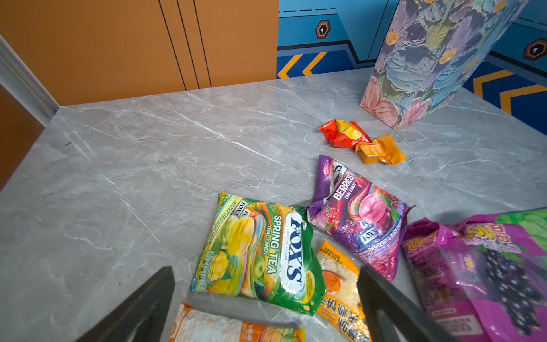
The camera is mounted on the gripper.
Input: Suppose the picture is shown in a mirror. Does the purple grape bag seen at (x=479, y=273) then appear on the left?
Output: Yes.
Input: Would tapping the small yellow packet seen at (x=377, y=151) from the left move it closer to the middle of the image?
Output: No.
